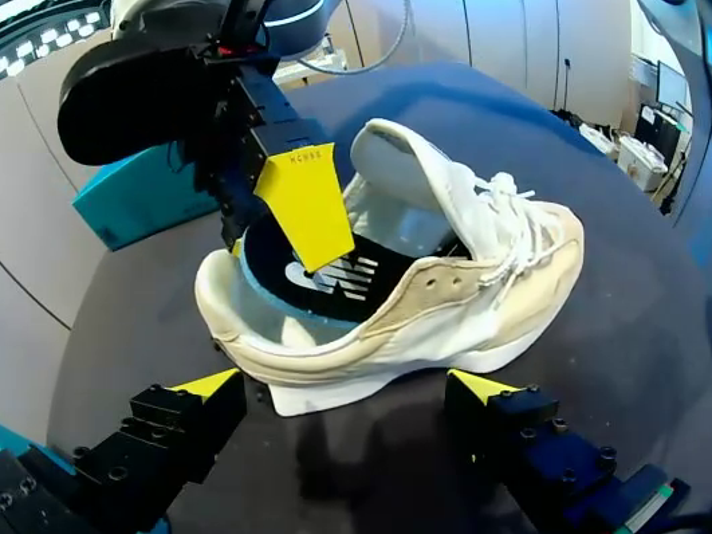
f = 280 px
Of pixel <239, 442> and pixel <278, 334>, the camera is closer to pixel <278, 334>.
Of pixel <370, 322> and pixel <404, 220>, the one farther from the camera is pixel <404, 220>.
A straight line from pixel <156, 275> to pixel <278, 334> would be 30.0 centimeters long.
Looking at pixel <276, 356> and pixel <156, 275>, the camera sits closer to pixel <276, 356>.
A string stretched from pixel <370, 322> to pixel <276, 356> would measure 4.9 centimeters.
In the real scene, pixel <239, 442> and pixel <404, 220> are separated by 20.3 centimeters, point to point.
In camera coordinates, pixel <382, 447> has a depth of 16.3 centimeters.
